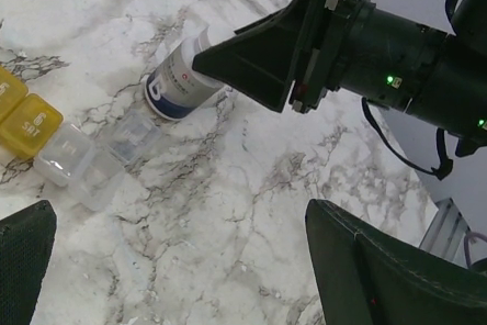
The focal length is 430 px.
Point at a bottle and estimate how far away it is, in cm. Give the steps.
Position in the image: (179, 88)
Edges: (173, 51), (215, 93)
Span in pixels = √((215 − 173)² + (93 − 51)²) = 59 px
True span ≈ 5.0 cm
Distance = focal length × true span ÷ span in pixels = 430 × 5.0 ÷ 59 = 36.4 cm
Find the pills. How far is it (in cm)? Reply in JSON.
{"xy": [9, 110], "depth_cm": 27.6}
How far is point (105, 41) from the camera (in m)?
0.391
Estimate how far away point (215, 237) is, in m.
0.378
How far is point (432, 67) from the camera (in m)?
0.258
